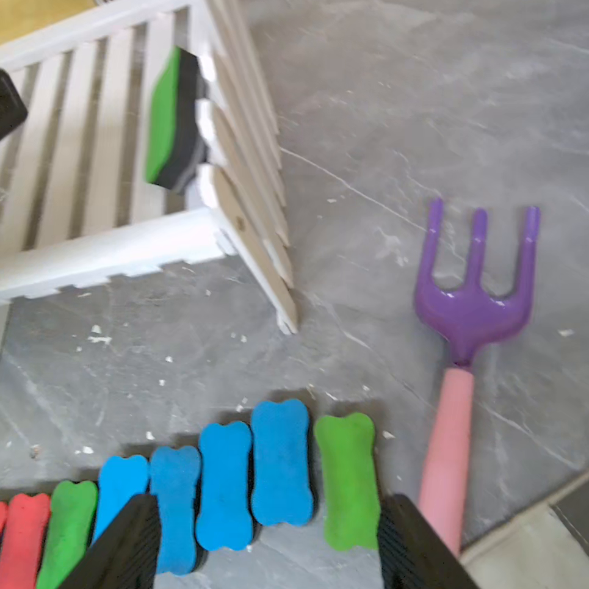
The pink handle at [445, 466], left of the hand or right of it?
right
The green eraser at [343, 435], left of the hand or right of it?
right
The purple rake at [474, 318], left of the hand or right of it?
right
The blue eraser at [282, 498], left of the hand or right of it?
right
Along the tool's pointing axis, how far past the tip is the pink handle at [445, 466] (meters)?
0.108 m
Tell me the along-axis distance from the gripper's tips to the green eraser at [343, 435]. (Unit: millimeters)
129 mm
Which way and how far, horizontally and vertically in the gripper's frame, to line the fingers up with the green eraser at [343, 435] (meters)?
0.051 m right, then 0.108 m down
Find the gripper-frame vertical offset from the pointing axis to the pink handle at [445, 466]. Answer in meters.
0.108 m down
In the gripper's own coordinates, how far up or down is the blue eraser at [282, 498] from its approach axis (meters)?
0.141 m down
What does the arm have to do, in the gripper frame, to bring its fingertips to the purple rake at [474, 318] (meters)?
0.140 m right, then 0.055 m down, then 0.174 m forward
